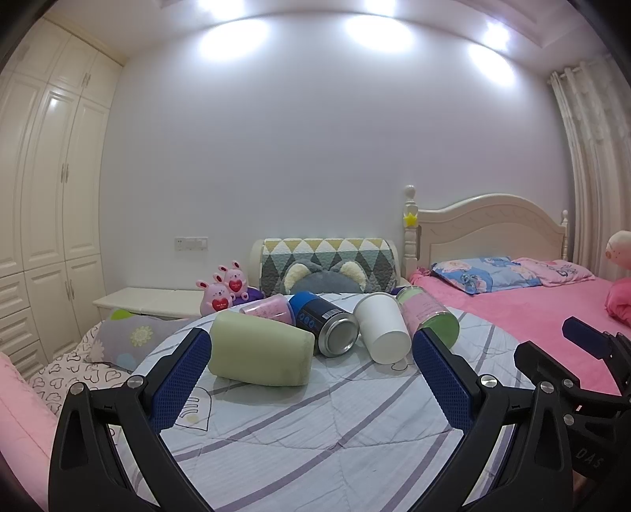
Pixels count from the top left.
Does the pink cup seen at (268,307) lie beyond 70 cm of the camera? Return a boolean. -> false
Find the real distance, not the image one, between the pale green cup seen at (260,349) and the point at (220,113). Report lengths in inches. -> 60.0 in
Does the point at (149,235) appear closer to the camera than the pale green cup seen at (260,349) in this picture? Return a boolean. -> false
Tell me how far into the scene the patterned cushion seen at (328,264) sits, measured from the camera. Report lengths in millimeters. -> 1162 mm
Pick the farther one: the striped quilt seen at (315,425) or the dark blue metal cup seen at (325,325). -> the dark blue metal cup
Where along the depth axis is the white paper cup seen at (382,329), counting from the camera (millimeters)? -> 274 mm
